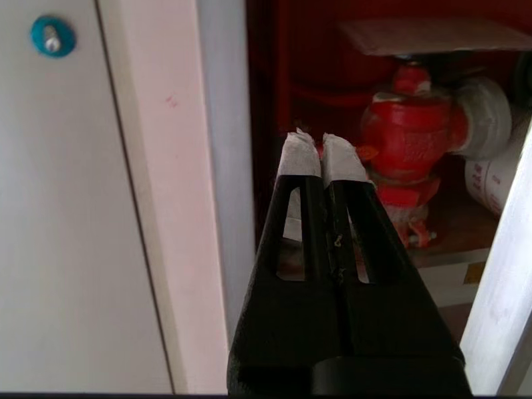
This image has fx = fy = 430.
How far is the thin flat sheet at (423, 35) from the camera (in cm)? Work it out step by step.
True size ≈ 19.8 cm
Endpoints: (349, 38), (522, 33)
Size in the image = √((522 - 349)² + (38 - 33)²) = 173 px
Distance = focal length × true size / size in the image = 430 × 19.8 / 173 = 49.2 cm
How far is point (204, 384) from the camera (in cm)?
79.8
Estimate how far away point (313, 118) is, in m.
0.572
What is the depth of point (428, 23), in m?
0.524
